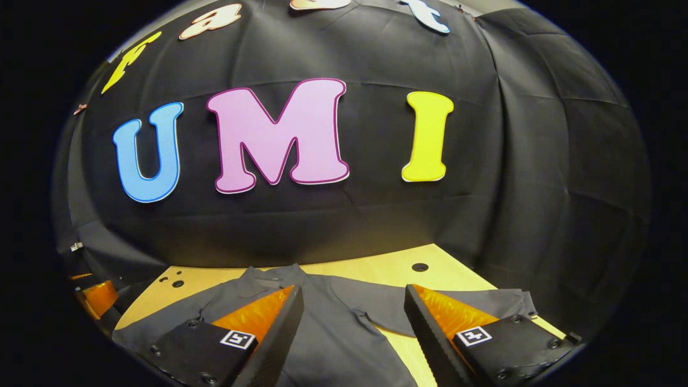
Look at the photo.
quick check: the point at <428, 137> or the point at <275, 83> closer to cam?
The point at <275, 83>, by the look of it.

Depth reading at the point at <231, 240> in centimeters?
60.0 cm or so.

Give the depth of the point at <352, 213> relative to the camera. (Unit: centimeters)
Somewhere near 65.2 cm.

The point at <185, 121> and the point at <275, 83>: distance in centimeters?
Roughly 30.5 cm.

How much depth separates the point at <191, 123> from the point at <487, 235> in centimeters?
Just about 24.5 cm.

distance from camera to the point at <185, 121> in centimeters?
43.8 cm or so.

